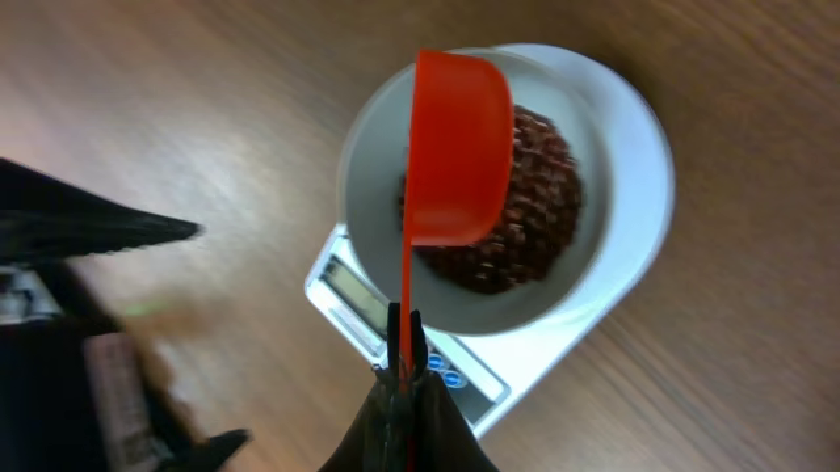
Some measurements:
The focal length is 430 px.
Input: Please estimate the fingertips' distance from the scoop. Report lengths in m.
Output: 0.054 m.
